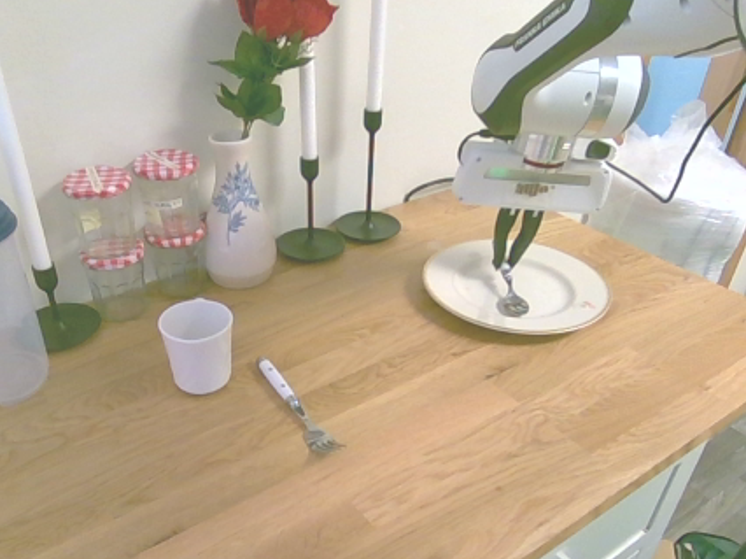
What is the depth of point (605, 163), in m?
0.855
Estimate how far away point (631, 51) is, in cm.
56.6
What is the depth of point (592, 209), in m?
0.901
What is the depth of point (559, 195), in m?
0.889
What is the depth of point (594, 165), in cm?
85.4
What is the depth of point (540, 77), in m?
0.640
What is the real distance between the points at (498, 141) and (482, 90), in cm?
15.5
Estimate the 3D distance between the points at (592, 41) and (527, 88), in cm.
9.9
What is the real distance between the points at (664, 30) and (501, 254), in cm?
43.7
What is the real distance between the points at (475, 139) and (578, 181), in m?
0.148
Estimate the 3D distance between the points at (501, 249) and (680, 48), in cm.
41.7
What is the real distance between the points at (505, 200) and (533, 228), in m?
0.066
